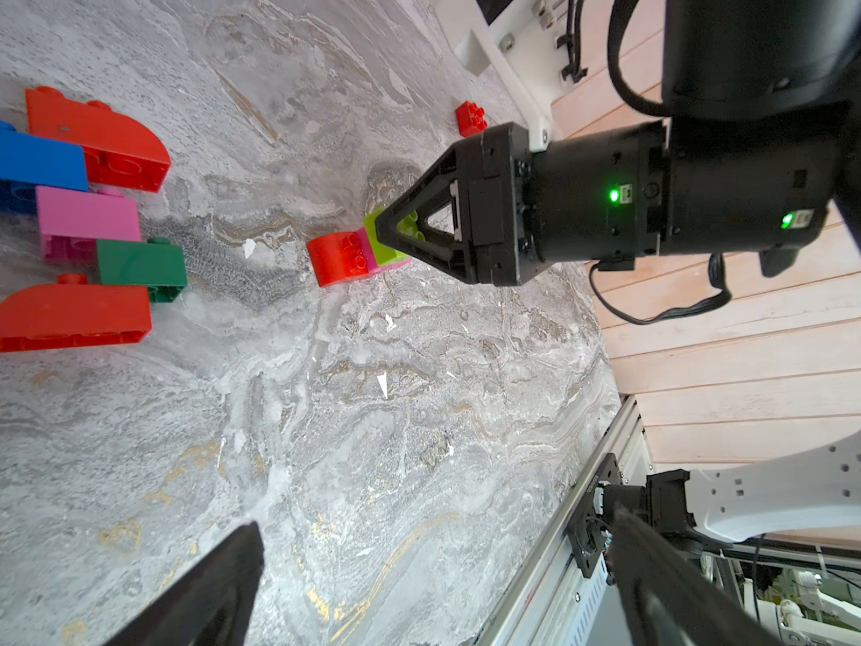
how far do the fingers have to go forward to get to the pink brick located at (78, 218)
In inches, please. Answer: 3.7
what correction lines the end effector up with the pink brick located at (78, 218)? horizontal and vertical
In inches, please. Use signs: + is right and down. Answer: -6.0, -2.3
